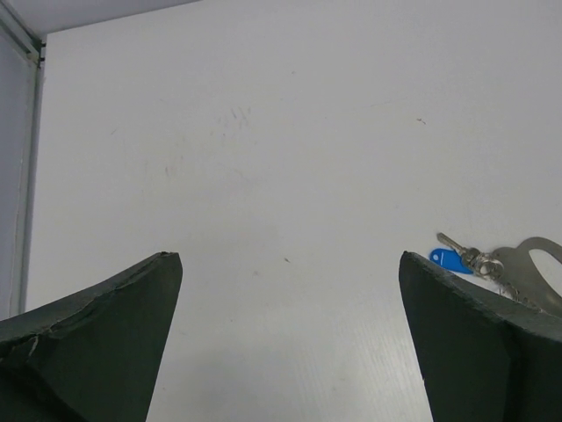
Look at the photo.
* **camera depth of the spot at pixel (155, 165) (inches):** 18.8
* **depth reading for the spot at pixel (124, 227) (inches):** 17.8
* **the spot at pixel (434, 223) depth (from camera) (inches):** 15.7
